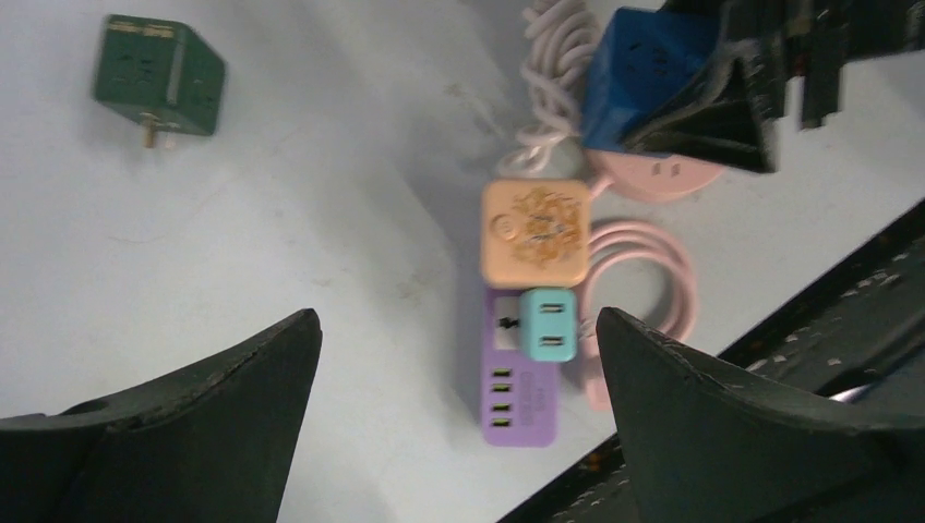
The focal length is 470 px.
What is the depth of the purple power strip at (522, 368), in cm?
29.7
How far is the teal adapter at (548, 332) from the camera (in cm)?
25.8
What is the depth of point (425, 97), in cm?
34.6
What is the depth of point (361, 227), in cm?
33.7
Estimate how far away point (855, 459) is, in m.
0.051
